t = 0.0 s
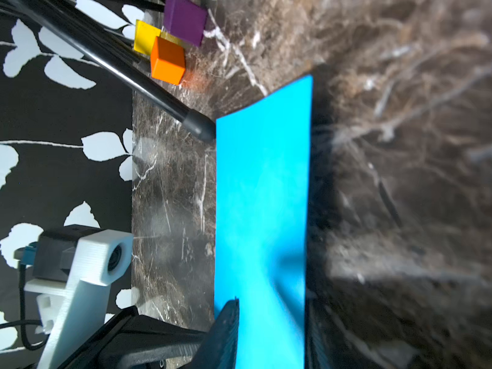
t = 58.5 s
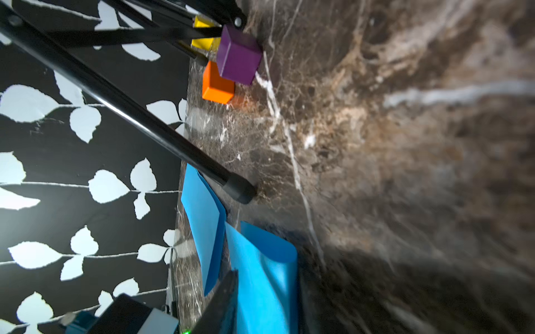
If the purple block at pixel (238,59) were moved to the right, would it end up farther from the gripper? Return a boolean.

False

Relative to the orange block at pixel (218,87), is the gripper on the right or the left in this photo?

Right

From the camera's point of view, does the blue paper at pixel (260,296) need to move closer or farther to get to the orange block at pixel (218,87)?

Farther

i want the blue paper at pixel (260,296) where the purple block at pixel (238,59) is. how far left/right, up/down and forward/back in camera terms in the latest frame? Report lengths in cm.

Left 1.9 cm / up 14.5 cm / forward 5.7 cm

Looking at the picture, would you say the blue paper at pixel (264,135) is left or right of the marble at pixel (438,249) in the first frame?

Left

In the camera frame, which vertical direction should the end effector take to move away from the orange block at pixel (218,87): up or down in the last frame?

Down

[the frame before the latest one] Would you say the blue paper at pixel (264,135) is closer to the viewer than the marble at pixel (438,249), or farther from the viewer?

Farther

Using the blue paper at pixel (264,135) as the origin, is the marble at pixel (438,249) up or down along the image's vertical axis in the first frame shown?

Down

